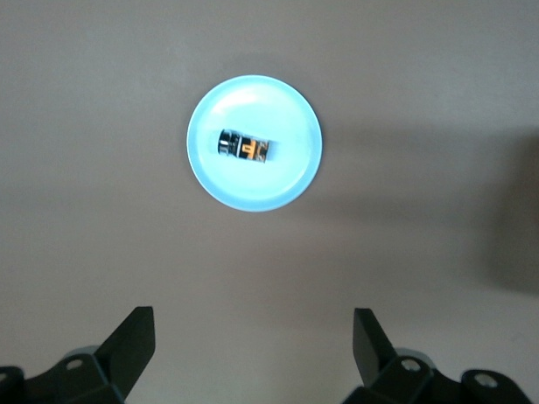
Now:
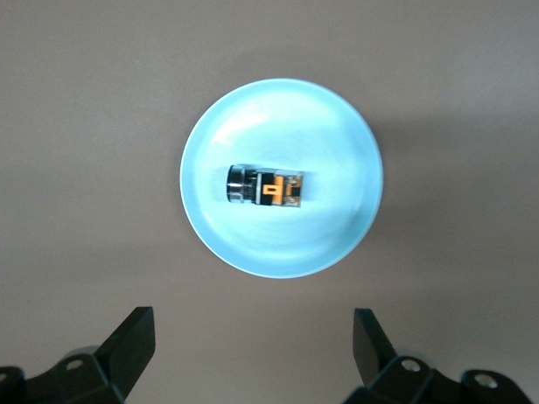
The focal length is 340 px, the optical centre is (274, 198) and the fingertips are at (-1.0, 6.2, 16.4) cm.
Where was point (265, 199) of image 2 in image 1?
[242, 154]
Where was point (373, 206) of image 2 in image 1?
[313, 171]
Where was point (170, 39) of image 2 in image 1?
[192, 36]
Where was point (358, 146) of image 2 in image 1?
[309, 129]
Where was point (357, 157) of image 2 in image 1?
[308, 136]
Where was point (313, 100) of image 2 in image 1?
[284, 93]
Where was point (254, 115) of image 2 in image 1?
[243, 98]
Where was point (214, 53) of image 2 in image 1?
[222, 51]
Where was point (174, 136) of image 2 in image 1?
[186, 104]
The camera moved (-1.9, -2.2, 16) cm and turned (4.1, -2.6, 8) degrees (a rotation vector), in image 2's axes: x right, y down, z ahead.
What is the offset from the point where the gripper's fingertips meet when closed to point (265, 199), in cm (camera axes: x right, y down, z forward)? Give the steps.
Match in image 1: (242, 154)
Lens distortion: small
With the camera's turn undone = (242, 154) rotated by (-4.1, 2.6, -8) degrees = (254, 182)
Parallax in y = 182 − 199 = -17 px
Pixels from centre = 182 − 198 = -16 px
Depth = (focal length × move down − pixels from centre × move ahead) ÷ parallax = (340 × (-2.2) − (-16) × 16) ÷ (-17) = (-748 − (-256)) ÷ (-17) = -492 ÷ (-17) = 28.9 cm
Right of the camera = (x − centre x) × depth ÷ focal length = (265 − 274) × 28.9 ÷ 340 = -0.8 cm
Down from the camera = (y − centre y) × depth ÷ focal length = (199 − 198) × 28.9 ÷ 340 = 0.1 cm
Offset = (right, down, depth) − fingertips = (-0.8, 0.1, 28.9) − (-1.0, 6.2, 16.4) = (0.2, -6.1, 12.5) cm
If I closed now, would that point be between the fingertips? no
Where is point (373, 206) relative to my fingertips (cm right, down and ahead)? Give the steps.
Match in image 1: (313, 171)
Lens distortion: small
With the camera's turn undone = (313, 171) rotated by (-4.1, 2.6, -8) degrees = (326, 189)
Parallax in x = 326 − 373 = -47 px
Pixels from centre = 326 − 274 = 52 px
Depth = (focal length × move right − pixels from centre × move ahead) ÷ parallax = (340 × (-1.9) − 52 × 16) ÷ (-47) = (-646 − 832) ÷ (-47) = -1478 ÷ (-47) = 31.4 cm
Right of the camera = (x − centre x) × depth ÷ focal length = (373 − 274) × 31.4 ÷ 340 = 9.1 cm
Down from the camera = (y − centre y) × depth ÷ focal length = (206 − 198) × 31.4 ÷ 340 = 0.7 cm
Offset = (right, down, depth) − fingertips = (9.1, 0.7, 31.4) − (-1.0, 6.2, 16.4) = (10.1, -5.5, 15.0) cm
If I closed now, would that point be between the fingertips? no
